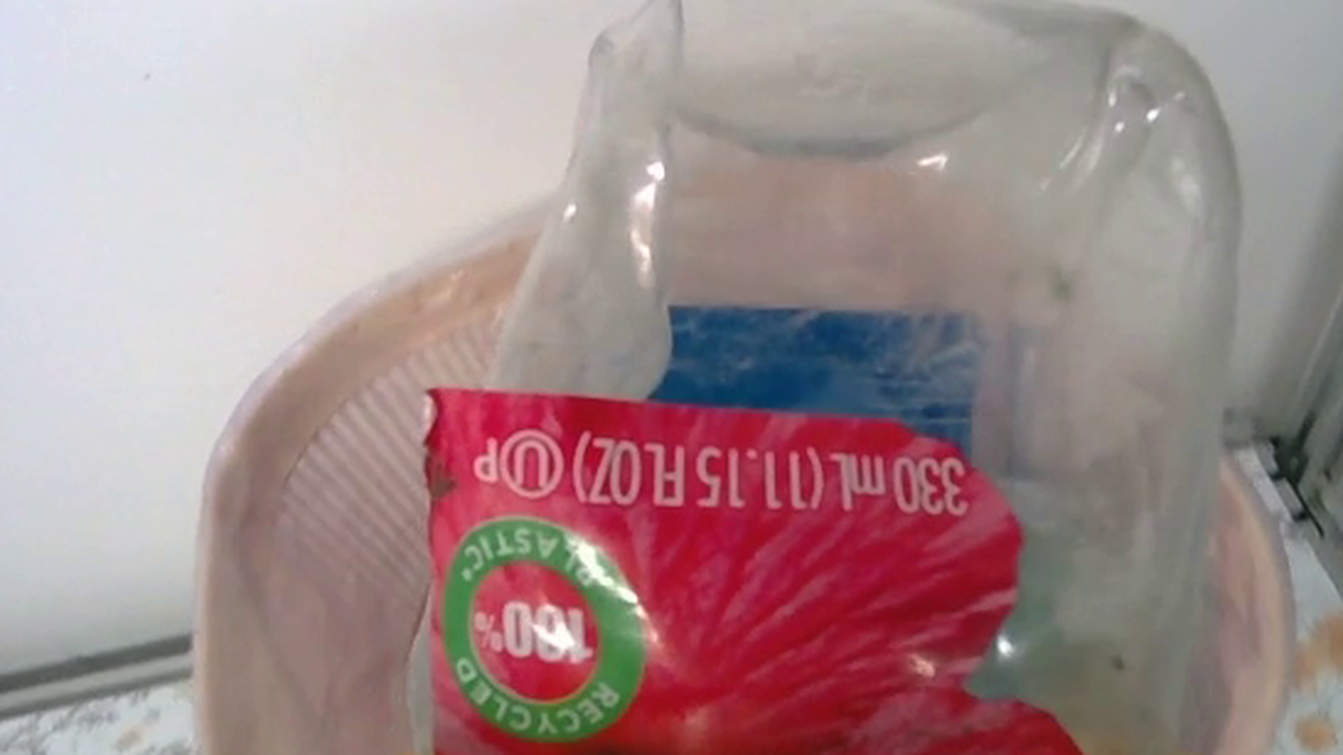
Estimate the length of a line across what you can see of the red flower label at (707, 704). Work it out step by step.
Physical size: about 3.6 cm
Endpoints: (436, 704), (1022, 704)
Apparent size = 1022 - 436 = 586 px
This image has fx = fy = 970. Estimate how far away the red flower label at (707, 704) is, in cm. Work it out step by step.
Distance = focal length * physical size / apparent size = 970 * 3.6 / 586 = 6.0 cm
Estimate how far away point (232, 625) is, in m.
0.237
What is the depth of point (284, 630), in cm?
24.3
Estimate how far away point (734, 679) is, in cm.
5.8
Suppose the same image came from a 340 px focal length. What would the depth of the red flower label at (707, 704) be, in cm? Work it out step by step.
Distance = focal length * physical size / apparent size = 340 * 3.6 / 586 = 2.1 cm
